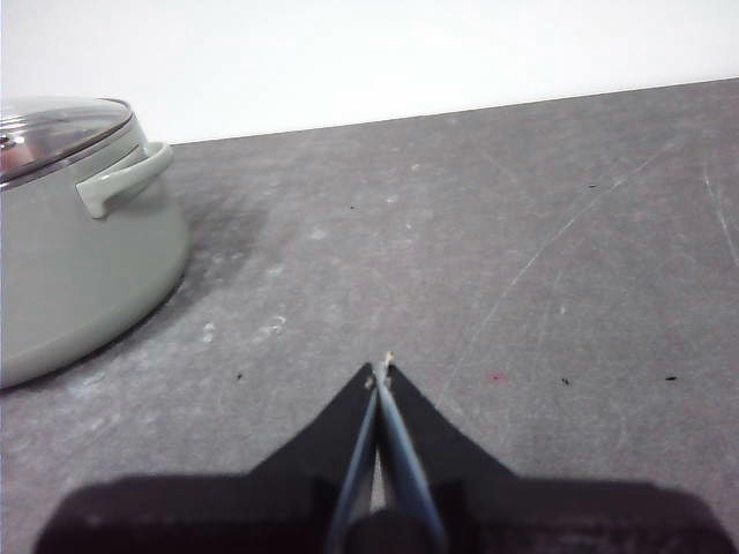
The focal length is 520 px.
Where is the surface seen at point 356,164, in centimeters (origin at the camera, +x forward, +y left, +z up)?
(62.2, 2.7, 13.3)

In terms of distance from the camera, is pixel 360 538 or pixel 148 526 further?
pixel 360 538

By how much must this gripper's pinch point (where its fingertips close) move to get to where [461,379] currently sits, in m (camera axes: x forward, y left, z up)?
(0.164, -0.047, -0.034)

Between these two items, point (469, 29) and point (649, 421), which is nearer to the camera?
point (649, 421)

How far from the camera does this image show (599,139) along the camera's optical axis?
22.19 inches

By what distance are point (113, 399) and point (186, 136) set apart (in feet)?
1.924

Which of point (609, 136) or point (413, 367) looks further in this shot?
point (609, 136)

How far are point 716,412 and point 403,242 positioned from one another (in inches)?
10.07

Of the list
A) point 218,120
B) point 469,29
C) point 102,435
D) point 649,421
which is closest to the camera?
point 649,421

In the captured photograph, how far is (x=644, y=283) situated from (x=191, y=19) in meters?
0.674

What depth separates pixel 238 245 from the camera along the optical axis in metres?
0.489

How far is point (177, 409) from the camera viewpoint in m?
0.312

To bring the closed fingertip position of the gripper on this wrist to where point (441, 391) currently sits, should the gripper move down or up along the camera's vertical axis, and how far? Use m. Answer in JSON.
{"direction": "down", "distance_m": 0.040}

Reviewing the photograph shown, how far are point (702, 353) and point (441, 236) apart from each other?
0.701 ft

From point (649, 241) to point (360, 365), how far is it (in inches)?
9.17

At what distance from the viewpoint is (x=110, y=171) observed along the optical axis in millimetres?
342

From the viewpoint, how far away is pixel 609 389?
0.275 m

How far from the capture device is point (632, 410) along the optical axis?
0.859ft

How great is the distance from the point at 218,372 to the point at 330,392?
0.267ft

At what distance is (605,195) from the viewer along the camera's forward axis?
0.454 m

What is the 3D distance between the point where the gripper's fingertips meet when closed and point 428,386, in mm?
170

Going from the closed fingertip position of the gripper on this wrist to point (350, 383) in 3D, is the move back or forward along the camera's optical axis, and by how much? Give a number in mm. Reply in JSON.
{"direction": "back", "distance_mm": 20}

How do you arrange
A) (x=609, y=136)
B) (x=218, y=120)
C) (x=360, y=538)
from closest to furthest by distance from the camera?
(x=360, y=538) < (x=609, y=136) < (x=218, y=120)

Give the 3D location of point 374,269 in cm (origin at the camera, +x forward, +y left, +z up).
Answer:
(41.4, 0.3, 0.5)

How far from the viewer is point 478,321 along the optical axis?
33.8cm

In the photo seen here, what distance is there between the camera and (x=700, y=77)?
26.52 inches

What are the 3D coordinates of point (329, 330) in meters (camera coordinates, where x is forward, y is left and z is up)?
(0.355, 0.033, -0.038)
